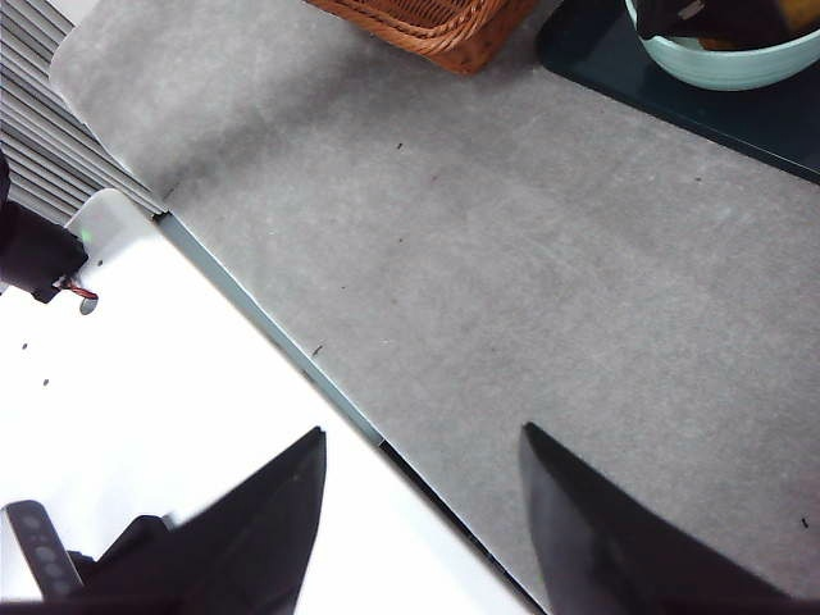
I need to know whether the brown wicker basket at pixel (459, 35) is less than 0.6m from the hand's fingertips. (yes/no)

yes

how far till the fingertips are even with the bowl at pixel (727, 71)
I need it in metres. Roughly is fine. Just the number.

0.21

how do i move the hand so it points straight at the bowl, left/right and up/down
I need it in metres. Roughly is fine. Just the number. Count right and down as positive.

[0.15, -0.08]

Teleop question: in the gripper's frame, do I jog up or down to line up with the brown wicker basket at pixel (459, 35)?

up

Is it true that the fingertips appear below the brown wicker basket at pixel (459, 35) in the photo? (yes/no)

yes

